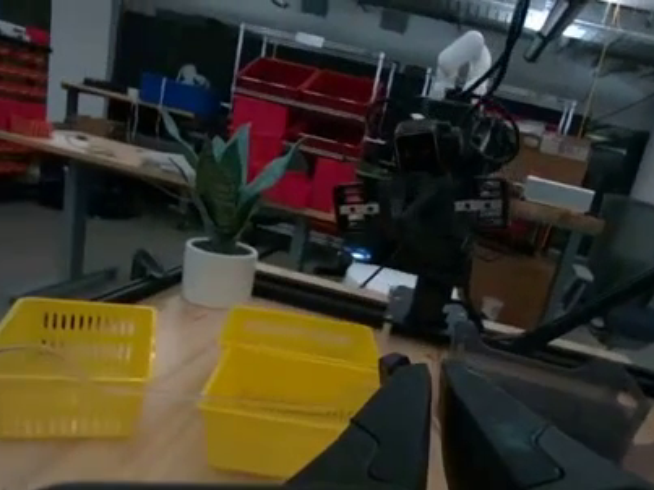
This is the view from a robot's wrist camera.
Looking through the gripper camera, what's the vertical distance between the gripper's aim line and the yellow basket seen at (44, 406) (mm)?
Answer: 141 down
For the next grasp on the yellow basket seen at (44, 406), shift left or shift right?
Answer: left
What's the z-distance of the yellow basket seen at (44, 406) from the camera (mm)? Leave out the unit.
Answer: 364
